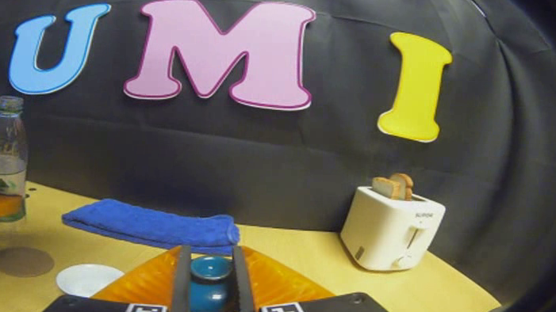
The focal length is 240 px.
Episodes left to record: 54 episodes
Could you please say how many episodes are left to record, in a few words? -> 54 episodes
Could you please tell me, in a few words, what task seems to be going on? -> Gripping a small blue cup
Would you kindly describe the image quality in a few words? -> Well lit, slightly soft, wide-angle distortion
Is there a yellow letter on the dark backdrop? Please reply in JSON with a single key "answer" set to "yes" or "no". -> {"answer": "yes"}
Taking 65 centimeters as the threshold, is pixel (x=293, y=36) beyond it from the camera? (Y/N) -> N
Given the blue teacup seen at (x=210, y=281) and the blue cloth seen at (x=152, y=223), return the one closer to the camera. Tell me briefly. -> It looks like the blue teacup is nearer.
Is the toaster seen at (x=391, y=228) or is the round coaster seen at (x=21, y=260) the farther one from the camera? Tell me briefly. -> Looks like the toaster.
